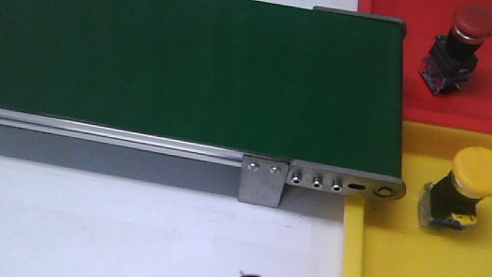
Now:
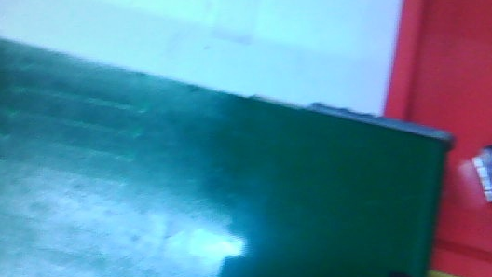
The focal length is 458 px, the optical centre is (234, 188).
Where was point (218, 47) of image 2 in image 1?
hidden
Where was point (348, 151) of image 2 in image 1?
[340, 28]
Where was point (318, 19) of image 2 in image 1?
out of view
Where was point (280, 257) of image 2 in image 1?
[304, 85]
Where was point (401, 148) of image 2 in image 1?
[372, 27]
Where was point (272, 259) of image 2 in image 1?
[299, 87]
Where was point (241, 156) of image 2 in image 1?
[269, 31]
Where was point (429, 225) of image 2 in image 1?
[398, 66]
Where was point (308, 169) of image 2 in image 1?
[315, 38]
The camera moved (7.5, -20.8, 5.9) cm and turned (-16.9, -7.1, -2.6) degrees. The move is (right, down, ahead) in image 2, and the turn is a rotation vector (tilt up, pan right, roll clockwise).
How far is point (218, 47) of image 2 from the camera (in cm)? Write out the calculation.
Same point in image 1: hidden, so can't triangulate
Depth by eye ≈ 33.9 cm
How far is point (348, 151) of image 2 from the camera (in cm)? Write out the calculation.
Same point in image 1: (340, 28)
Lens distortion: small
Without the rotation = (340, 28) rotated by (16.9, 7.1, 2.6) degrees = (439, -151)
Parallax in y = -151 − 151 = -302 px
Pixels from centre = -151 − 188 = -339 px
Depth = (focal length × move down − pixels from centre × move ahead) ÷ parallax = (458 × (-20.8) − (-339) × 5.9) ÷ (-302) = (-9526.4 − (-2000.1)) ÷ (-302) = -7526.3 ÷ (-302) = 24.9 cm
